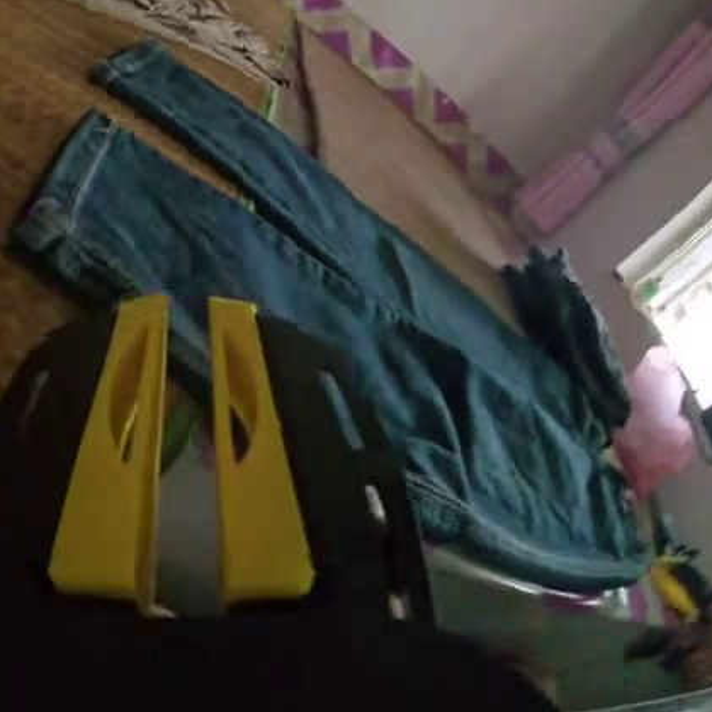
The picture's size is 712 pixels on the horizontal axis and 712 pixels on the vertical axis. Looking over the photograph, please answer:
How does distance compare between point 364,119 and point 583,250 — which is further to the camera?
point 583,250

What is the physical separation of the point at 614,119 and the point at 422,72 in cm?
94.2

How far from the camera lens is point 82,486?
0.218 ft

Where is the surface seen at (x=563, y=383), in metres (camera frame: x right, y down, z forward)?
(0.397, 0.057, 0.901)

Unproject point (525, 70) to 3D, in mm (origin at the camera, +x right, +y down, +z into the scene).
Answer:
(906, -1303, 2054)

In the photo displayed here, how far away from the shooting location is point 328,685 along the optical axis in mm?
51

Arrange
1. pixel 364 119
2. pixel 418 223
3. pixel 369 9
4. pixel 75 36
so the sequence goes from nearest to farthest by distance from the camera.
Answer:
pixel 75 36, pixel 418 223, pixel 364 119, pixel 369 9

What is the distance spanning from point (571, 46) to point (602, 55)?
0.632 ft

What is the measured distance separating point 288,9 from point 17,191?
6.502 feet

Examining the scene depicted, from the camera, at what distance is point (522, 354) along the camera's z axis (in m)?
0.832

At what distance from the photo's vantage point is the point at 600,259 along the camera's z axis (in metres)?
2.026

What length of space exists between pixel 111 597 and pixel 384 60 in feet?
7.689

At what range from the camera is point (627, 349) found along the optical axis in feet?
5.939

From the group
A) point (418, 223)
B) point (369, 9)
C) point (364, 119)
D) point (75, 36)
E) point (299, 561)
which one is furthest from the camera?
point (369, 9)

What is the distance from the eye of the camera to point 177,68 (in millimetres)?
398

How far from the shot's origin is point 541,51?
78.53 inches

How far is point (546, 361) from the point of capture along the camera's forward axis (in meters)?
0.923

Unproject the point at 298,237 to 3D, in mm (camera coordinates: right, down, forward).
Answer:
(-48, -104, 411)

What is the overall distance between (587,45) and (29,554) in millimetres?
2743

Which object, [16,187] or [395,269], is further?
[395,269]

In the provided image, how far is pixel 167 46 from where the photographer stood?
0.453 meters

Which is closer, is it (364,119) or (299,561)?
(299,561)

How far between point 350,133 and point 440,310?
1.595 feet
